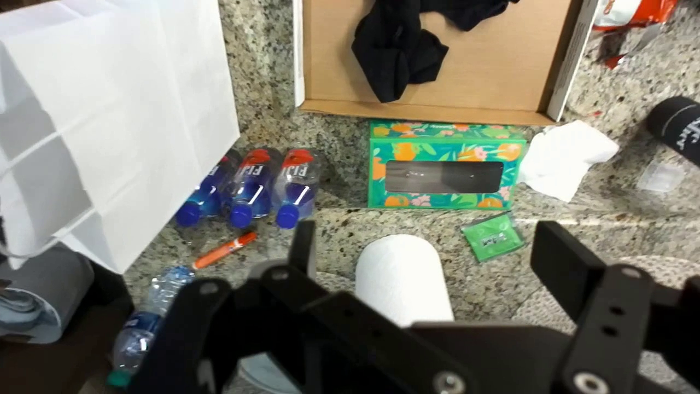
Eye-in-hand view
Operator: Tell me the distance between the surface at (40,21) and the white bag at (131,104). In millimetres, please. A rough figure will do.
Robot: The surface at (40,21) and the white bag at (131,104) sit about 95 millimetres from each other.
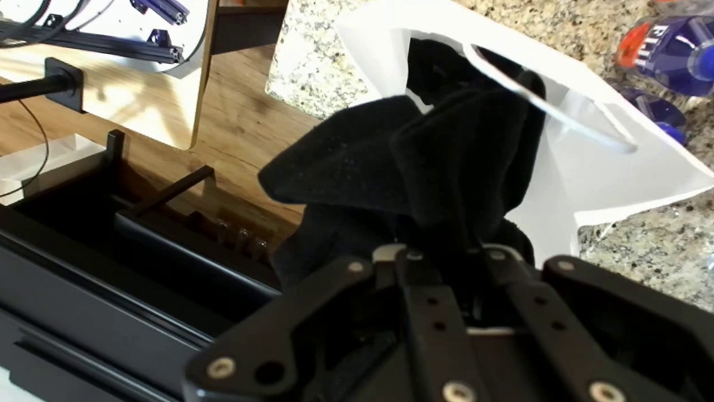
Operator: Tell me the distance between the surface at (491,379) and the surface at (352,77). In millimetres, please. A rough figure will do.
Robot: The surface at (491,379) and the surface at (352,77) sit about 543 millimetres from each other.
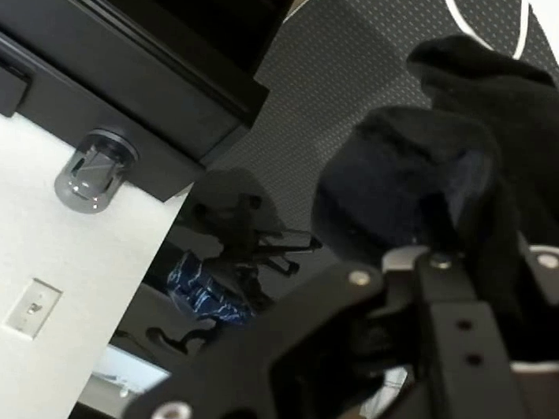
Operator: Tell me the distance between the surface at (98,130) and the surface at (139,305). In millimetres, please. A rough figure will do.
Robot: The surface at (98,130) and the surface at (139,305) sit about 1889 millimetres from each other.
